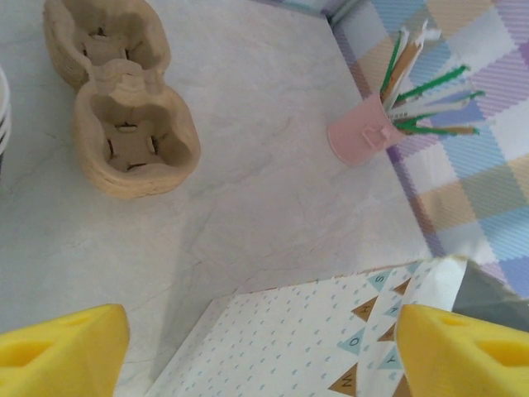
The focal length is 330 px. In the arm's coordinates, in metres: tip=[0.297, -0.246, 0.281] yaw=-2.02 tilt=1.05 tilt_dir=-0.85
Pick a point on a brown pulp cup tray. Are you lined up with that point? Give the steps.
Brown pulp cup tray: pixel (136, 142)
Spot straight below the gripper: (95, 350)
Offset right in the picture ≈ -0.008 m, after correcting for the viewing angle (in raw pixels, the point is right of the landing spot)
Offset up in the picture ≈ 0.192 m
Picture right, in the arm's axes = (cos(yaw), sin(yaw)) = (cos(-2.02), sin(-2.02)) = (-0.434, -0.901)
Picture up, in the arm's axes = (-sin(yaw), cos(yaw)) = (0.901, -0.434)
Move = offset right × picture right + offset up × picture up = -0.008 × (-0.434, -0.901) + 0.192 × (0.901, -0.434) = (0.176, -0.076) m
Goal = tip + move = (0.297, -0.246) + (0.176, -0.076) = (0.473, -0.322) m
Length of the move = √(0.176² + (-0.076)²) = 0.192 m
Lined up (within 0.02 m)? 0.192 ≥ 0.02, so no
